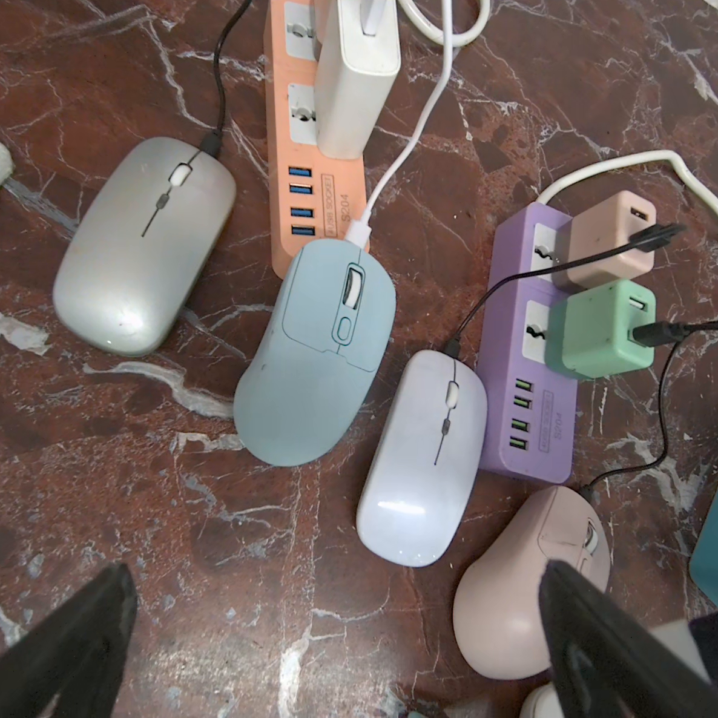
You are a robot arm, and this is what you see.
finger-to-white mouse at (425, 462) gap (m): 0.127
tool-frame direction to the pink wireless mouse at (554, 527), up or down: down
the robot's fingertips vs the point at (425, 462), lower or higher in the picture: lower
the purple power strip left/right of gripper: right
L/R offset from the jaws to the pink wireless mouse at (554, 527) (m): right by 0.121
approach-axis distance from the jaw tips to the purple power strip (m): 0.135
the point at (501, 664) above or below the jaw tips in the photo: below
